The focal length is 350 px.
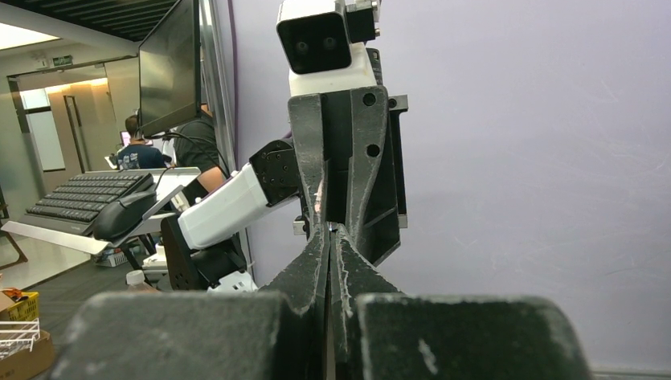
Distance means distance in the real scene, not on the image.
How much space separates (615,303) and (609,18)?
1.587ft

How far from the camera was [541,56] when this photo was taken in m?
0.57

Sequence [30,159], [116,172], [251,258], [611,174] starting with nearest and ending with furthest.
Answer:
1. [611,174]
2. [116,172]
3. [251,258]
4. [30,159]

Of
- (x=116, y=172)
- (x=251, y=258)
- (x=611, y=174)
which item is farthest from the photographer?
(x=251, y=258)

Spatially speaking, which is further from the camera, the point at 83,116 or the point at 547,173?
the point at 83,116

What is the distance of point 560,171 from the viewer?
1.965 feet

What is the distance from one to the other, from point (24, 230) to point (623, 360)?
1.10 m

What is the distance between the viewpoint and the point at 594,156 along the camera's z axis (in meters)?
0.58

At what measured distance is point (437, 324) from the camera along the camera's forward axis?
0.03 meters

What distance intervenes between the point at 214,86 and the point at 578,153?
2.175 feet

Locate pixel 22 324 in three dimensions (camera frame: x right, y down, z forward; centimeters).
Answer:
(-193.1, 83.4, 211.8)

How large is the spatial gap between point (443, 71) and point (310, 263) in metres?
0.59

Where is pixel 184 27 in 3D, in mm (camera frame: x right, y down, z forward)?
(-249, -268, 569)

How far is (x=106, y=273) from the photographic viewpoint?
138.67 inches

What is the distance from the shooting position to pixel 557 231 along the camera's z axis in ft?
2.03

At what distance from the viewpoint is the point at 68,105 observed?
13.998ft

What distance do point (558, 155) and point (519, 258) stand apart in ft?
0.64

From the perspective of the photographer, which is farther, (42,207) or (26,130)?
(26,130)

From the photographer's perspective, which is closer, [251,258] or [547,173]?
[547,173]

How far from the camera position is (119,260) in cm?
375.9

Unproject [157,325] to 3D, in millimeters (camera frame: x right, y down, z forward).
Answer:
(-17, 13, 32)

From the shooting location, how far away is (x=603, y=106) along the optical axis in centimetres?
56.7

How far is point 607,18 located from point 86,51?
5.23m
